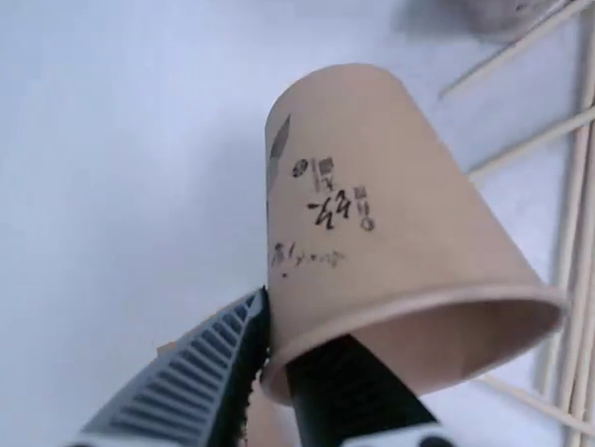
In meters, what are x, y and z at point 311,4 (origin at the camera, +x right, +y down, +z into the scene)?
(0.007, -0.119, 0.244)

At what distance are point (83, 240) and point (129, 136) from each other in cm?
7.7

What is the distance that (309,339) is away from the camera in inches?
3.91

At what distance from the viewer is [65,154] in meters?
0.295

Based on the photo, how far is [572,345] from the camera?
0.229 meters

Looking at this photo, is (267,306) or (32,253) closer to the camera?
(267,306)

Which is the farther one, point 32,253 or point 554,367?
point 32,253

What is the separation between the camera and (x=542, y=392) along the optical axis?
23.5cm

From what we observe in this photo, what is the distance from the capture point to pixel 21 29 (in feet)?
0.981

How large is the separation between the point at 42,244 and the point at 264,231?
16.2 centimetres

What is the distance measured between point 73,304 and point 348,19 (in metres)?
0.251

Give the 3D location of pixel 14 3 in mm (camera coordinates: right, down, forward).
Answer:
(-194, -151, 300)

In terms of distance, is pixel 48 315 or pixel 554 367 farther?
pixel 48 315

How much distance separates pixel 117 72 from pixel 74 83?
0.034 m

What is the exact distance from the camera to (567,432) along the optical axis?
234 millimetres

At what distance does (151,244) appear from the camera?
0.928ft

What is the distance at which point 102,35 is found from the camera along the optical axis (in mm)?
282

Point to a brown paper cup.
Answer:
(393, 243)
